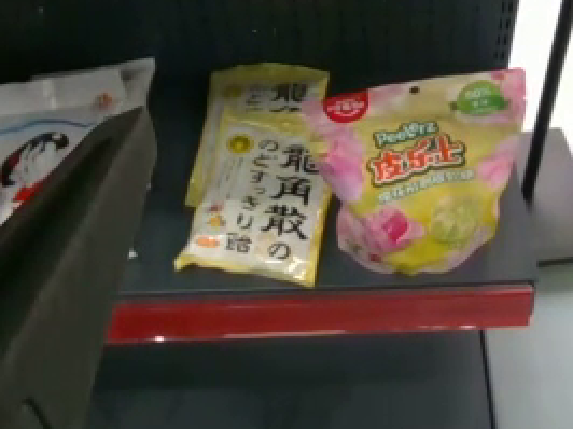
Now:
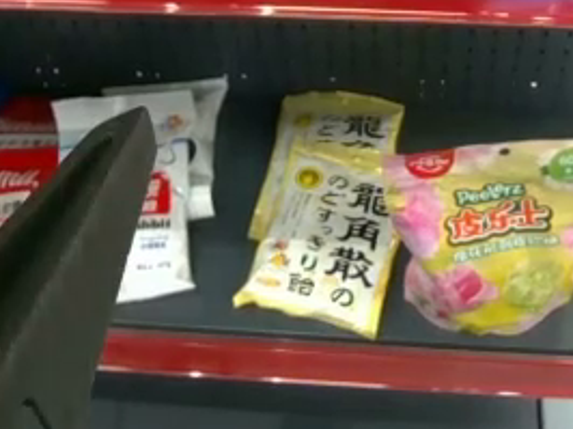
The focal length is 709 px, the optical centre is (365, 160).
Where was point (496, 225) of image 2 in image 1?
[415, 164]
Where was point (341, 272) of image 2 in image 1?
[276, 228]
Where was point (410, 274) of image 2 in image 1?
[341, 223]
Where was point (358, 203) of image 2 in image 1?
[289, 164]
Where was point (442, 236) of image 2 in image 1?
[366, 178]
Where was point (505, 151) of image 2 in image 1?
[415, 90]
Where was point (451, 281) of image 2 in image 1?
[378, 222]
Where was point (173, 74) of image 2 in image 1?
[100, 57]
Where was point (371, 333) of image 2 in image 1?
[309, 282]
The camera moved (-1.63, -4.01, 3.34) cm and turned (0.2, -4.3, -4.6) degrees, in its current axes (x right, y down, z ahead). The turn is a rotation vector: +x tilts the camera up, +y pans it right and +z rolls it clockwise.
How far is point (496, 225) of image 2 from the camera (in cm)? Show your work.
In image 1: (415, 164)
Lens distortion: small
Corrected for the turn = (415, 164) rotated by (-0.2, 4.3, 4.6) degrees = (468, 173)
Shift in y = 173 − 225 = -52 px
Pixels from centre = 173 − 160 = 13 px
Depth = (focal length × move down − pixels from centre × move ahead) ÷ shift = (709 × (-4.01) − 13 × 3.34) ÷ (-52) = (-2843.09 − 43.42) ÷ (-52) = -2886.51 ÷ (-52) = 55.5 cm
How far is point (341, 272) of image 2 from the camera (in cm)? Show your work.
In image 1: (276, 228)
Lens distortion: small
Corrected for the turn = (276, 228) rotated by (-0.2, 4.3, 4.6) degrees = (324, 225)
Shift in y = 225 − 272 = -47 px
Pixels from centre = 225 − 160 = 65 px
Depth = (focal length × move down − pixels from centre × move ahead) ÷ shift = (709 × (-4.01) − 65 × 3.34) ÷ (-47) = (-2843.09 − 217.1) ÷ (-47) = -3060.19 ÷ (-47) = 65.1 cm
